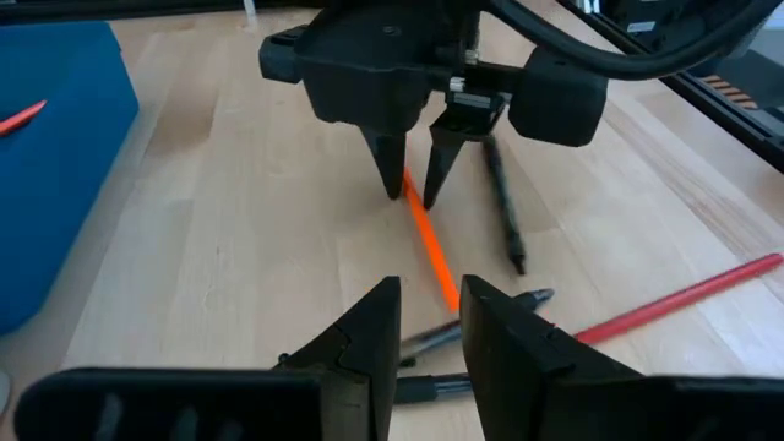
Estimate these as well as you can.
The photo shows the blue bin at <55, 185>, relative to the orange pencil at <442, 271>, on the left.
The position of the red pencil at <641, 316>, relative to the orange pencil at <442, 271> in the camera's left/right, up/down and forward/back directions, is 10.2 cm to the right, 2.2 cm down and 2.2 cm back.
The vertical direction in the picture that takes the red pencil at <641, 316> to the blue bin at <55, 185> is up.
